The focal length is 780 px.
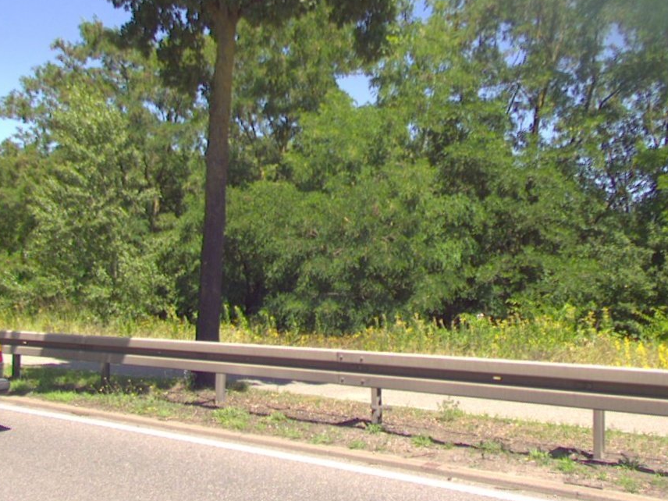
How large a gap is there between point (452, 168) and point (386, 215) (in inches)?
98.2

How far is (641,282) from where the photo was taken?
17491mm

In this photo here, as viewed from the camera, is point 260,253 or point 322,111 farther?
point 322,111

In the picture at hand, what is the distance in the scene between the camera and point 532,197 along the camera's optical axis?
21.7 m

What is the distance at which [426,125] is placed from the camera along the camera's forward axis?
1983 centimetres

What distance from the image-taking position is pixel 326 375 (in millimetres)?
6983

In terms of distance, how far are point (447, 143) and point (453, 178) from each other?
88cm

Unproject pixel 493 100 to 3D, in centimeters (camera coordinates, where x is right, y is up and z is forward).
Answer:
(424, 391, 2132)

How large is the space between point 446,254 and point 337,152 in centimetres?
407

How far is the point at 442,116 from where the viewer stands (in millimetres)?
19941

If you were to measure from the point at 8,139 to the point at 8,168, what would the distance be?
1848 mm

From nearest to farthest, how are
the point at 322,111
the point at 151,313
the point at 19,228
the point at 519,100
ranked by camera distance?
the point at 322,111
the point at 151,313
the point at 519,100
the point at 19,228

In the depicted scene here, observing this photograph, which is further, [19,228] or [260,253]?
[19,228]

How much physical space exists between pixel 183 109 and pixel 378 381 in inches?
955

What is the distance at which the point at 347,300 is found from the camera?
1826 cm

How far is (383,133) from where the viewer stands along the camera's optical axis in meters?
20.5

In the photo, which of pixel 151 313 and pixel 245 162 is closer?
pixel 151 313

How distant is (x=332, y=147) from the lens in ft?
69.3

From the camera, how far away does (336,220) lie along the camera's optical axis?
17.9m

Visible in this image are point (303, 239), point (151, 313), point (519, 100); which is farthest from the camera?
point (519, 100)

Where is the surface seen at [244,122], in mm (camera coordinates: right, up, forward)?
(-3237, 4505, 27989)

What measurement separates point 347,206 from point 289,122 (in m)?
7.36

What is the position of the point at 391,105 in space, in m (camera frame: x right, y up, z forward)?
(1.67, 4.15, 23.32)
